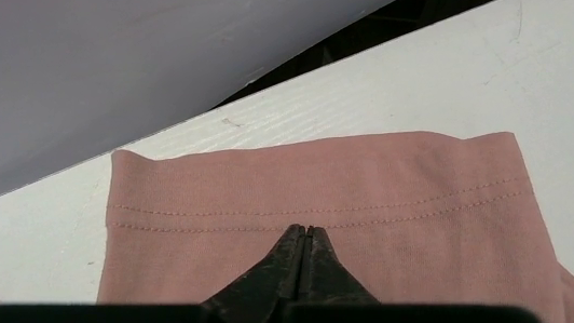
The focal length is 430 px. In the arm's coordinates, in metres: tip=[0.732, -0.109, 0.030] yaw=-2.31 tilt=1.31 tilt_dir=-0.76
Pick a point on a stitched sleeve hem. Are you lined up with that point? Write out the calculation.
Stitched sleeve hem: at (309, 179)
Spot straight below the gripper: (306, 236)
Gap right in the picture: about 0.000 m
Gap up in the picture: about 0.023 m
Picture right, in the arm's axes = (cos(yaw), sin(yaw)) = (cos(-2.31), sin(-2.31)) = (-0.674, -0.739)
Picture up, in the arm's axes = (-sin(yaw), cos(yaw)) = (0.739, -0.674)
Move = gap right * picture right + gap up * picture up = 0.000 * (-0.674, -0.739) + 0.023 * (0.739, -0.674) = (0.017, -0.016) m
Goal = tip + move = (0.732, -0.109) + (0.017, -0.016) = (0.749, -0.125) m
Distance to move = sqrt(0.017^2 + (-0.016)^2) = 0.023 m
Lined up (within 0.02 m)? 0.023 >= 0.02, so no
